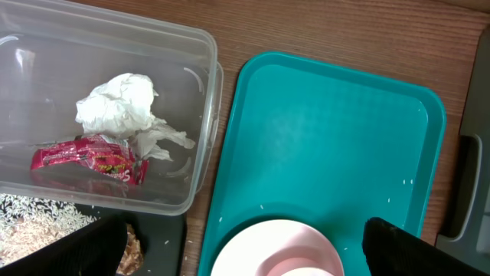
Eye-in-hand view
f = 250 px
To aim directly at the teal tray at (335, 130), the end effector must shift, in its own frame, down.
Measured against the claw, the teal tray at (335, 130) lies right.
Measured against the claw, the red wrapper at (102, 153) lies left.
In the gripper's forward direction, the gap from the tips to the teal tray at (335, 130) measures 25.6 centimeters.
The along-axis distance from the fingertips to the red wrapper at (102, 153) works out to 17.8 centimeters.
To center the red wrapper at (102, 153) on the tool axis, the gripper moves 16.4 centimeters to the left and 6.9 centimeters down.
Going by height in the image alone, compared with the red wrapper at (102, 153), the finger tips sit lower.
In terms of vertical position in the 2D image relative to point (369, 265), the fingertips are further up.
